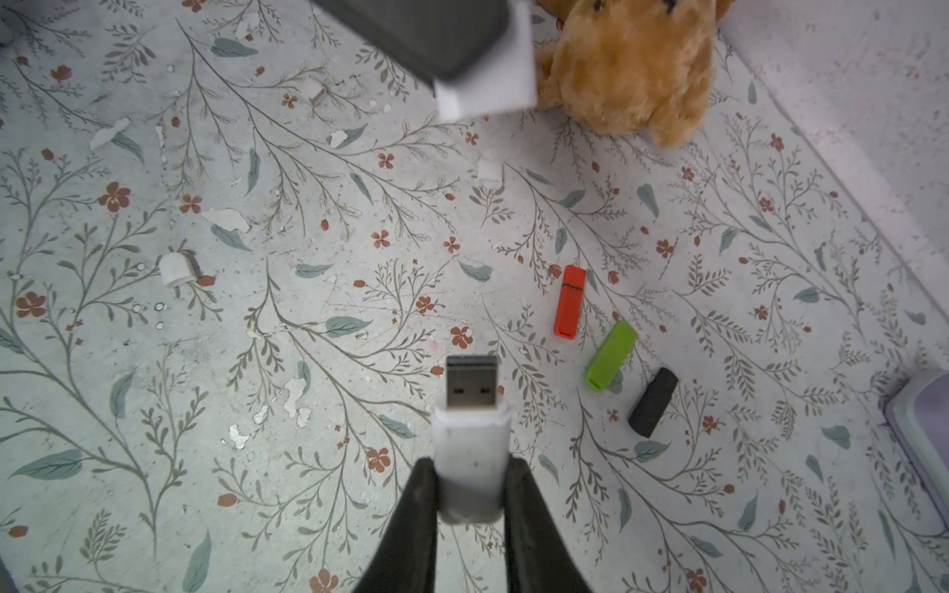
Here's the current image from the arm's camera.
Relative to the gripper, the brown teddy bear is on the right.
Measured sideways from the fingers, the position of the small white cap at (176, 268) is 19.6 centimeters left.
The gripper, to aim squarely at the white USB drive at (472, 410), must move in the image up.
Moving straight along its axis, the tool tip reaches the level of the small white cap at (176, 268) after 13.7 centimeters.
